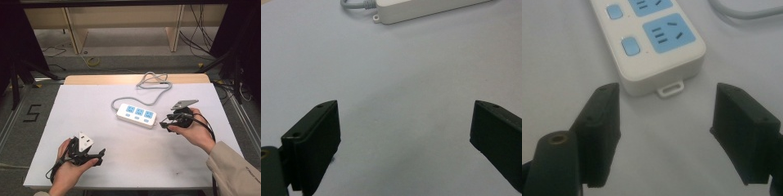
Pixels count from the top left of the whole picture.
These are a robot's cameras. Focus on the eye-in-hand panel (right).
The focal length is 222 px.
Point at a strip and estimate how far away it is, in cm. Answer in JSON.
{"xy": [644, 24], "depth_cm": 18.6}
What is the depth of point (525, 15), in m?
0.239
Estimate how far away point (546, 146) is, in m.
0.065
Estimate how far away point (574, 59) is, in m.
0.209
